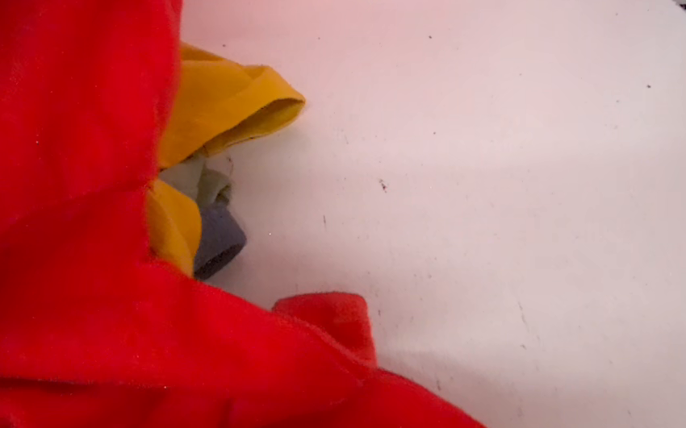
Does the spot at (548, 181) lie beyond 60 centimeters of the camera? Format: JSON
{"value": false}
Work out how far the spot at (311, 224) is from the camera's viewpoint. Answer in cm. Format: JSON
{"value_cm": 23.3}
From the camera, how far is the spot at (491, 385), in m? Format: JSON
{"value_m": 0.188}
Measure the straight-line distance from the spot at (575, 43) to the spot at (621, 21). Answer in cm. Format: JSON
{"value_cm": 4.0}
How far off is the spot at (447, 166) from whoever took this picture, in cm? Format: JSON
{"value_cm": 25.5}
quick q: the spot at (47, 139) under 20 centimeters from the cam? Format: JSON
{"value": true}
